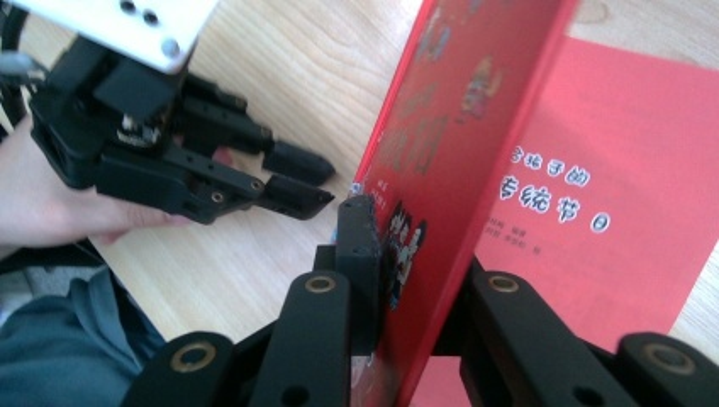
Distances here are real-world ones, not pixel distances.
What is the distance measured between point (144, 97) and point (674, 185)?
0.24 metres

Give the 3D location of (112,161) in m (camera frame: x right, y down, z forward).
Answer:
(-0.100, -0.017, 0.149)

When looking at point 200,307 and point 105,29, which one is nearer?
point 105,29

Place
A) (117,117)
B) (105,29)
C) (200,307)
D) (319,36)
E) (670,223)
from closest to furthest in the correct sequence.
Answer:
(105,29) → (117,117) → (670,223) → (319,36) → (200,307)

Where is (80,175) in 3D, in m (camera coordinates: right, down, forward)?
(-0.113, -0.011, 0.148)

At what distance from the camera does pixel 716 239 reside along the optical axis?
17.2 centimetres

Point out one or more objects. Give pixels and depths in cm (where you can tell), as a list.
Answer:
- opened red page [613, 194]: 18.5 cm
- cover [450, 128]

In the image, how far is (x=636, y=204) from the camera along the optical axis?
18.2 centimetres

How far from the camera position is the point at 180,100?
0.19 metres

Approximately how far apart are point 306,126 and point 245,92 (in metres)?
0.06

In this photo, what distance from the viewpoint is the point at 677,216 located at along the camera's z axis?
0.579 ft

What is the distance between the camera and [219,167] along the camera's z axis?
6.91 inches

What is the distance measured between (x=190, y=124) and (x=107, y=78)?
0.203 feet

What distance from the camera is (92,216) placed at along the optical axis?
186 millimetres

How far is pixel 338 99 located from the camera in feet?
0.78

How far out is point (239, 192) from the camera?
17.9 centimetres

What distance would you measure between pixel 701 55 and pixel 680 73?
1.3 centimetres

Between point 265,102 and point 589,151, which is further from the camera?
point 265,102
